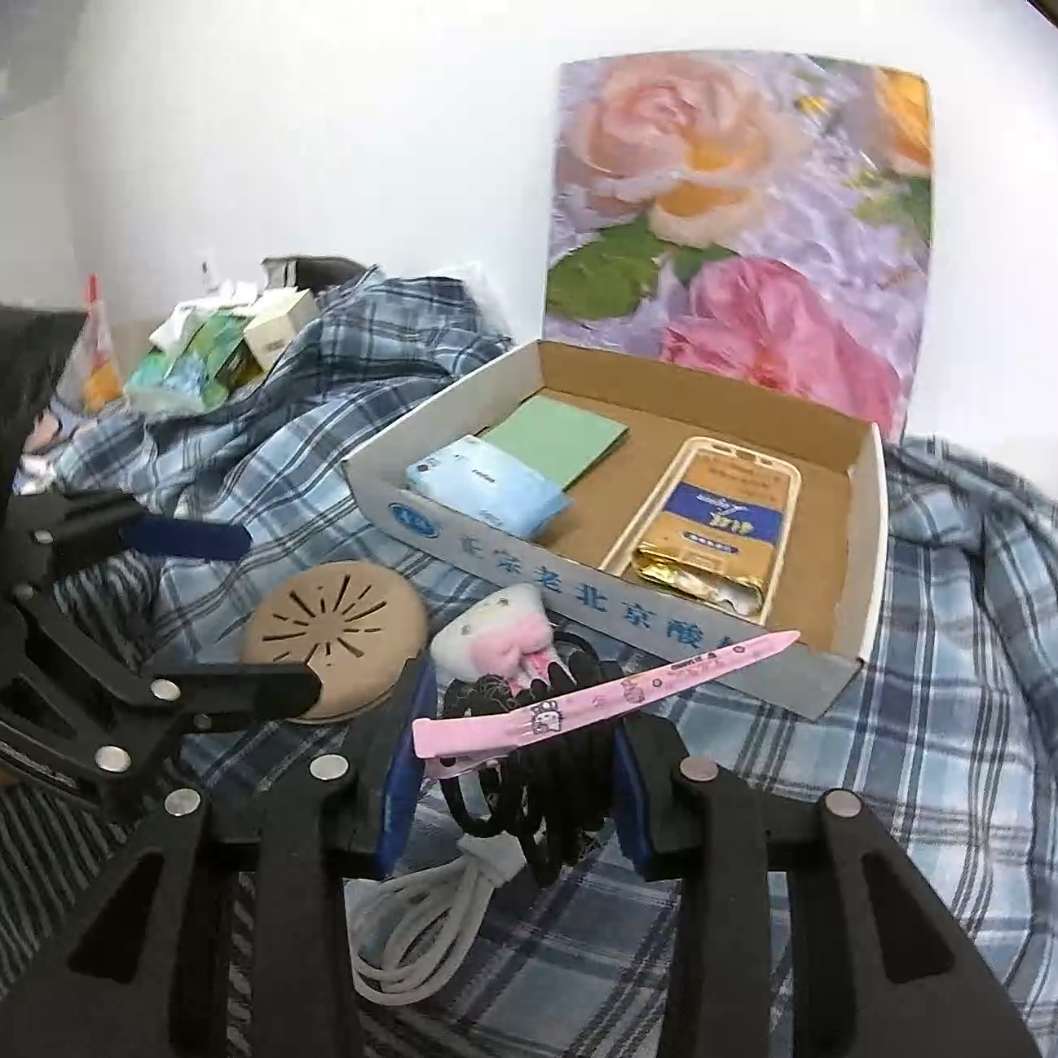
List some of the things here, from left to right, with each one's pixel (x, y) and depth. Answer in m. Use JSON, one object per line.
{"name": "white cardboard box", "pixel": [278, 315], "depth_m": 0.405}
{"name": "round brown plastic disc", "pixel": [356, 624], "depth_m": 0.189}
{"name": "white coiled cable", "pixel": [436, 915], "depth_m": 0.114}
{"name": "blue tissue pack", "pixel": [469, 476], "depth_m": 0.236}
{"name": "white plush toy", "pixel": [508, 634], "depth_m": 0.168}
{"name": "green paper card", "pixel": [559, 440], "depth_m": 0.288}
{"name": "gold foil snack package", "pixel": [716, 532], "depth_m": 0.200}
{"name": "floral picture board", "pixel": [762, 218], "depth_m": 0.250}
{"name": "white cardboard box", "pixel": [830, 588], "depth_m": 0.195}

